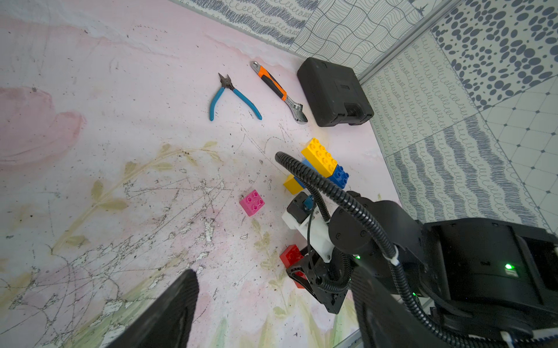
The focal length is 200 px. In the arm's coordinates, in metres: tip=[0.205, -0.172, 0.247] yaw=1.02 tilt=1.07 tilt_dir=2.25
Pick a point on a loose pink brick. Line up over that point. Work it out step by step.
Loose pink brick: pixel (252, 202)
Going straight down, the gripper lands at: (186, 283)
Offset right in the image ~ 0.080 m
Offset up in the image ~ 0.117 m
Image right, in the arm's axes = (cos(yaw), sin(yaw)) = (cos(1.02), sin(1.02)) = (0.523, 0.852)
Image up, in the arm's axes = (-sin(yaw), cos(yaw)) = (-0.852, 0.523)
Move = offset right * image right + offset up * image up = 0.080 * (0.523, 0.852) + 0.117 * (-0.852, 0.523) = (-0.058, 0.129) m
Goal = tip + move = (0.205, -0.172) + (-0.058, 0.129) = (0.147, -0.043) m
Length of the move = sqrt((-0.058)**2 + 0.129**2) = 0.141 m
Already lined up (within 0.02 m)? 0.141 >= 0.02, so no
